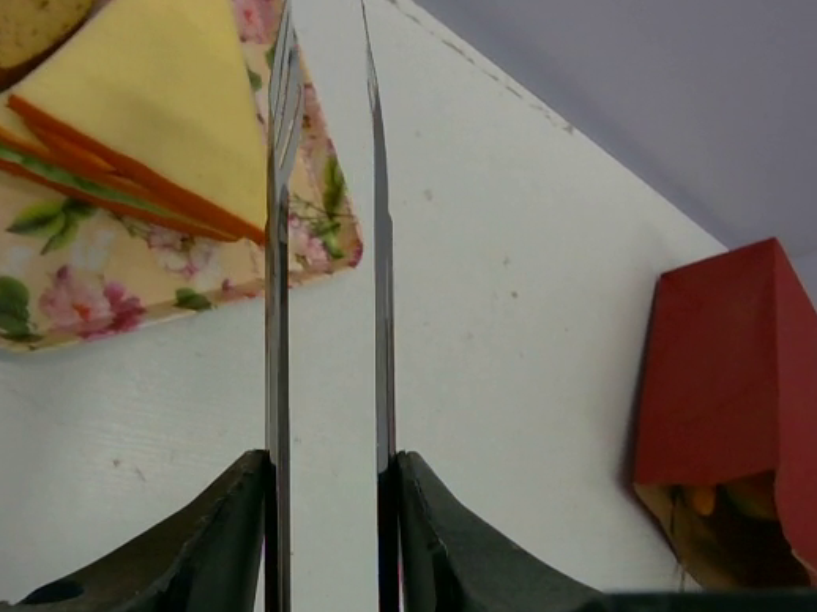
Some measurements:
my fingertips and the paper bag @ (x=749, y=466): how far apart?
42.9 centimeters.
I need the distance from the fingertips to the floral tray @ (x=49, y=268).
18.5 centimeters.
